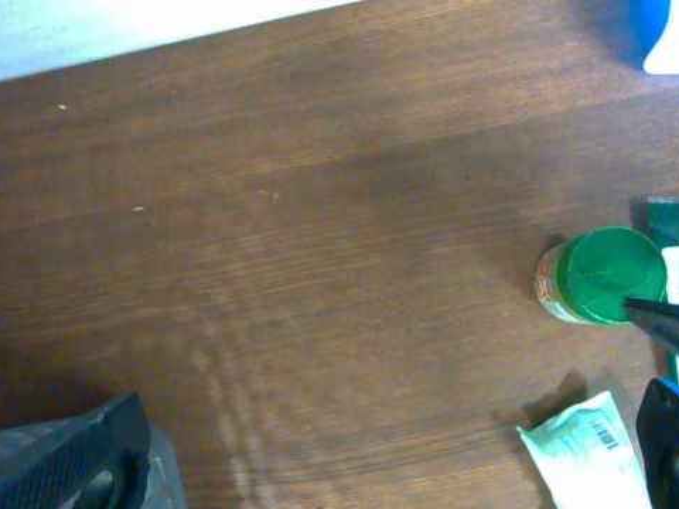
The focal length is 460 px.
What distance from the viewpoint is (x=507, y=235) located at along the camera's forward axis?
0.384 meters

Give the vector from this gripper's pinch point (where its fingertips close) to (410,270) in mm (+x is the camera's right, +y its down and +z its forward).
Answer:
(54, -20, 297)

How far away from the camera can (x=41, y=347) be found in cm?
43.1

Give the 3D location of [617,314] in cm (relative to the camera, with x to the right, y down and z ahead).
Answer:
(18.2, 3.9, 28.4)

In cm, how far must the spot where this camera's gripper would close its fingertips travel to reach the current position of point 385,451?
31.0

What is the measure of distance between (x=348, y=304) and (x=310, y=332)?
4.1cm

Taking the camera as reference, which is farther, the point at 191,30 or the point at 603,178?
the point at 191,30

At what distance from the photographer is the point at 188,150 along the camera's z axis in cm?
43.6

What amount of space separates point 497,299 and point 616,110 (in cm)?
19.9

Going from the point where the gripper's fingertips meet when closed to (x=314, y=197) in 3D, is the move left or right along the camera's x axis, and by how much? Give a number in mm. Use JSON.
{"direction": "left", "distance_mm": 29}

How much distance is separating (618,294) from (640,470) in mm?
241

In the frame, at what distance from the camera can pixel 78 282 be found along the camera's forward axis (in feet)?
1.424

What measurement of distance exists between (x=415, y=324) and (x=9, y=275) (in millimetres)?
372

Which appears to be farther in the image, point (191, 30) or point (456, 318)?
point (191, 30)

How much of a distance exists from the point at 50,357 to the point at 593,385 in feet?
1.539

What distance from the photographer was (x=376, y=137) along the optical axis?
41.2 cm

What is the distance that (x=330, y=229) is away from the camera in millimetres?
407

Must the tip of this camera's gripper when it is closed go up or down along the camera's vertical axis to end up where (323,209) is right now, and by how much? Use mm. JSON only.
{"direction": "up", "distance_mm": 73}

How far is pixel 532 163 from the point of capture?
1.274ft

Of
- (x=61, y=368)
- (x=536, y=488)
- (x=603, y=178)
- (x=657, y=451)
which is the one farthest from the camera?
(x=61, y=368)

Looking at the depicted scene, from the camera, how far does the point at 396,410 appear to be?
1.242 feet

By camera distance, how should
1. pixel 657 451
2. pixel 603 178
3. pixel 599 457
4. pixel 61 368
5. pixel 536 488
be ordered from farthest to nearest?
1. pixel 61 368
2. pixel 603 178
3. pixel 536 488
4. pixel 599 457
5. pixel 657 451

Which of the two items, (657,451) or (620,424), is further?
(620,424)

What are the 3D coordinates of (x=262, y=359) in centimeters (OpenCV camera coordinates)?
(-6.5, 9.0, 40.0)

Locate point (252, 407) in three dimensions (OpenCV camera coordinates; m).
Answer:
(-0.073, 0.130, 0.396)

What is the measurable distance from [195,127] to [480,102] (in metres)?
0.261

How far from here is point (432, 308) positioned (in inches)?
15.16
